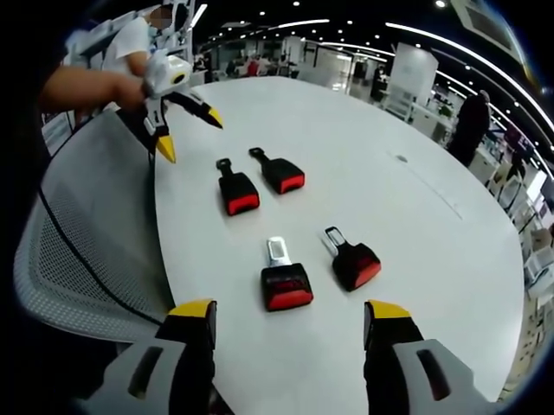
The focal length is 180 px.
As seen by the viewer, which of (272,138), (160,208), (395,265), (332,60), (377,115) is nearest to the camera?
(395,265)

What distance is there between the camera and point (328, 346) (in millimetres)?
158

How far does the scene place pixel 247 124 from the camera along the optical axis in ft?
1.656

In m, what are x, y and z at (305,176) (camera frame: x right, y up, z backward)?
(0.043, 0.072, -0.342)

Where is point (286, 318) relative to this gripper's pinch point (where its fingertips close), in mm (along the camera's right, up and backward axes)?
(-1, -52, -53)

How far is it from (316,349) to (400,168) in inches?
18.43

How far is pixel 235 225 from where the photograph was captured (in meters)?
0.257

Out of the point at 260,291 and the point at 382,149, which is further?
the point at 382,149

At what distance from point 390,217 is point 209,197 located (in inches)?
12.51

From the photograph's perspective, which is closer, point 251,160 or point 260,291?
point 260,291

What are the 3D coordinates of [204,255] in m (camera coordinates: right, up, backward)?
(-0.103, -0.053, -0.221)

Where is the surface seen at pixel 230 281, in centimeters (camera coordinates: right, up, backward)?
(-6.2, -7.9, -20.2)

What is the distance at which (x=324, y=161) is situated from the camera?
38.5 cm

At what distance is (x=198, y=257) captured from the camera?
0.218m

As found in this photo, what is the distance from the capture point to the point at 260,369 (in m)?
0.137

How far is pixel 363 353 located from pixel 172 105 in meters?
1.156

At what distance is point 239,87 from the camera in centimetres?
97.3

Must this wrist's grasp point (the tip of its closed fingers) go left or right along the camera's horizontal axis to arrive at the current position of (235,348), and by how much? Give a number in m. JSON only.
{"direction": "left", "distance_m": 0.054}

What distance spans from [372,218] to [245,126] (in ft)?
1.400

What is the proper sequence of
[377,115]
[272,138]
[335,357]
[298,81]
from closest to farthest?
[335,357] → [272,138] → [377,115] → [298,81]

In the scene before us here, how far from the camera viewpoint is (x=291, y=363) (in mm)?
144

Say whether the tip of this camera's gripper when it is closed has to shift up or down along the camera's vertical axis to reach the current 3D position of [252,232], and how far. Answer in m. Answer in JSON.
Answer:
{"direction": "up", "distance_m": 0.037}

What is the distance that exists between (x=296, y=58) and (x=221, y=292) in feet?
19.636

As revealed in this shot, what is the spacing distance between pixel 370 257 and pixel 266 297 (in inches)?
5.18

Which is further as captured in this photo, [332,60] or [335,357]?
[332,60]

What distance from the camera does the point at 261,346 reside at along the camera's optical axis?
155 mm

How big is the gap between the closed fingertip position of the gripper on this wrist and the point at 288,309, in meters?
0.073
